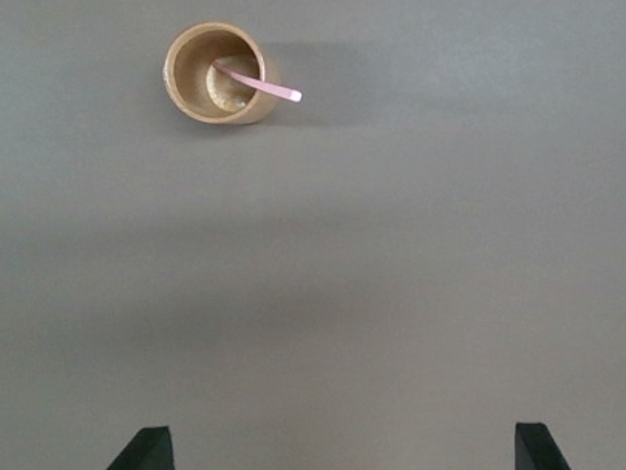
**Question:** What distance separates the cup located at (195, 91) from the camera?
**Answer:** about 56.9 cm

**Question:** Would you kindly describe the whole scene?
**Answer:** A round, tan cup-like container with a thin pink, pale-tipped object sticking out of it sits near the top of a plain grey surface. The rest of the surface is bare apart from soft shadows. Two dark gripper tips show at the bottom edge of the view.

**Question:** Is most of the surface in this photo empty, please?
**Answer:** Yes, mostly empty.

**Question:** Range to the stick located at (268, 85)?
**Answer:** about 52.9 cm

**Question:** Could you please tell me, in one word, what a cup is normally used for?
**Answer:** Drinking

